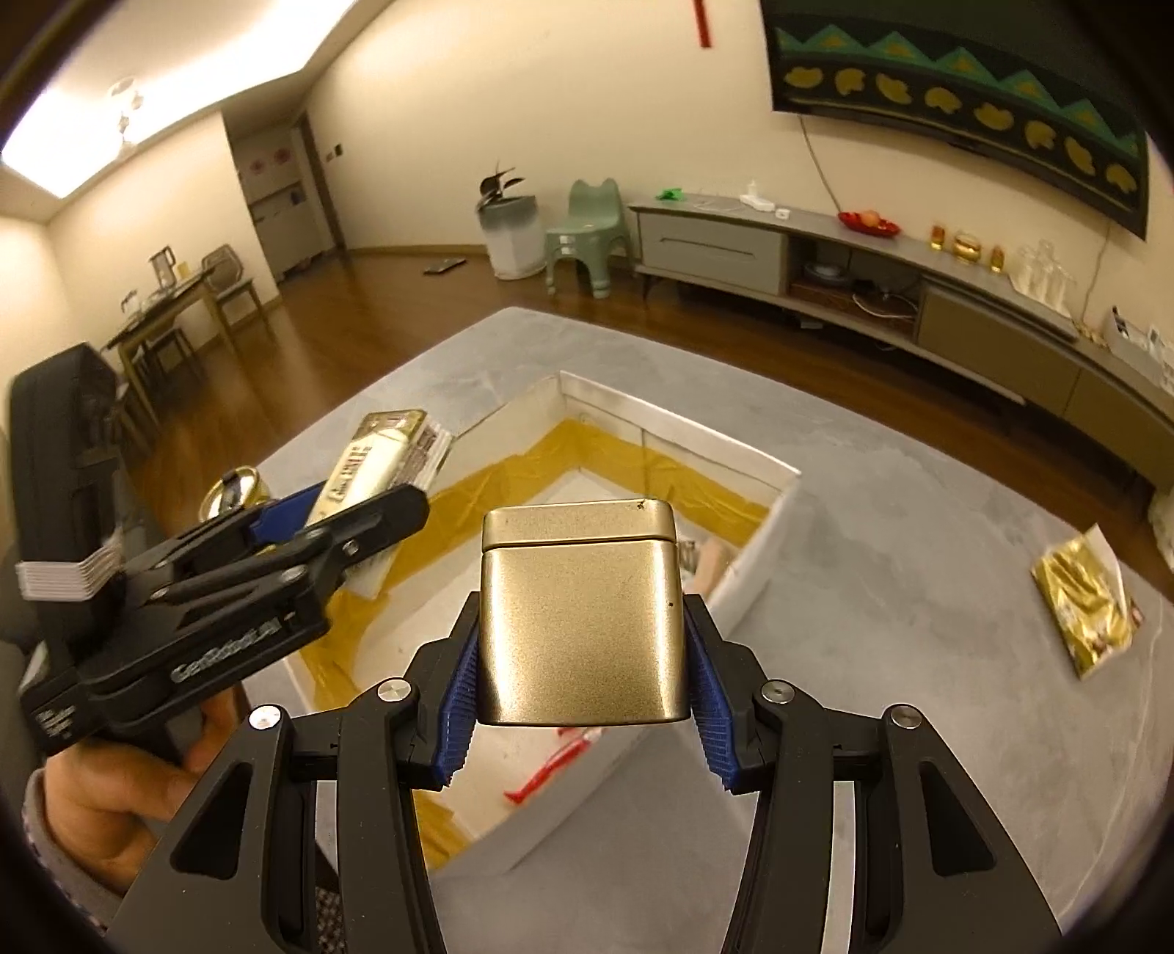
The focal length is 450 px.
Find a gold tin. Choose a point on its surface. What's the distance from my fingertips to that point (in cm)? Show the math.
Where the fingertips would meet: pixel (584, 611), depth ≈ 12.9 cm
Gold tin: pixel (583, 624), depth ≈ 9.6 cm
Ahead = object depth - fingertip depth = 9.6 - 12.9 = -3.3 cm
Right of the fingertips ≈ 0.0 cm
Down from the fingertips ≈ -0.7 cm
Distance = √(ahead² + right² + down²) = √((-3.3)² + 0.0² + (-0.7)²) = 3.4 cm
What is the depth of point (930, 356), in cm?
103.8
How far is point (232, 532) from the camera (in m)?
0.15
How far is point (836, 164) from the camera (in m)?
1.12
